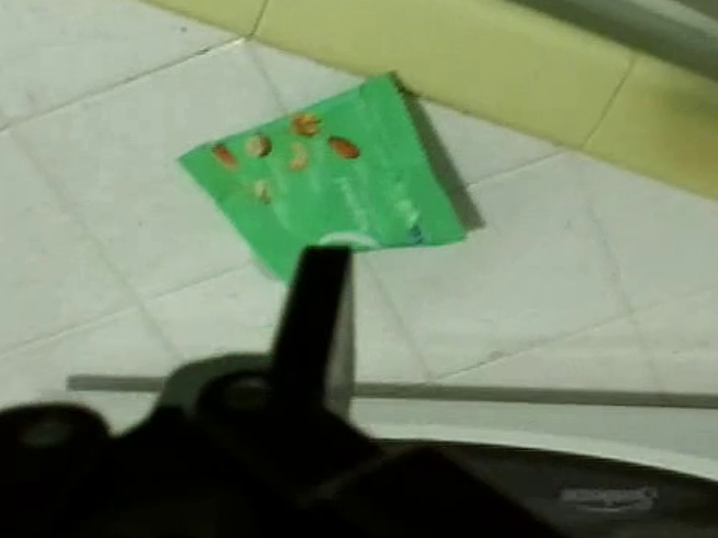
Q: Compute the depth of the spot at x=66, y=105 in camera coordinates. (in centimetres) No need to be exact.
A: about 48 cm
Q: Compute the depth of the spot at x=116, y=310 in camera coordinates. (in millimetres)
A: about 551 mm
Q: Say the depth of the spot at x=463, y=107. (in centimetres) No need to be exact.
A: about 48 cm
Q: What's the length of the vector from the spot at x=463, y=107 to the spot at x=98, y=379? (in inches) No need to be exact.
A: about 9 in
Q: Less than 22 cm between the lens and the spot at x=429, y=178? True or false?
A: false
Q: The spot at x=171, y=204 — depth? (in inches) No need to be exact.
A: about 20 in
